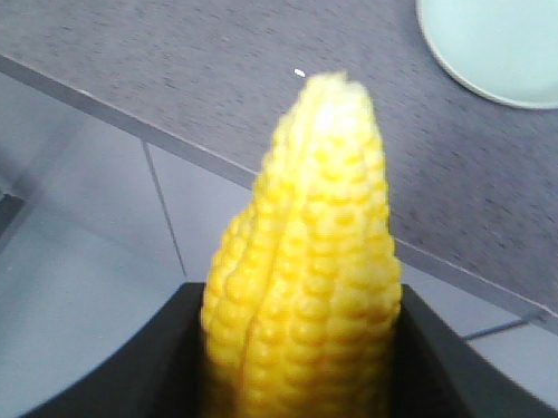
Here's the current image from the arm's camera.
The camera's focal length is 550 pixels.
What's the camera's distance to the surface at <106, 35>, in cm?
I'd say 47.9 centimetres.
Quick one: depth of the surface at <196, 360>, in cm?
I'd say 10.3 centimetres.
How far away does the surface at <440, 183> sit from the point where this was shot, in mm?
Roughly 447 millimetres.
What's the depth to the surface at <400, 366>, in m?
0.101 metres or so.
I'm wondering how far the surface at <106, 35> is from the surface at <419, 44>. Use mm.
approx 277 millimetres
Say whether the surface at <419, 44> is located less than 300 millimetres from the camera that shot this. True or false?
False
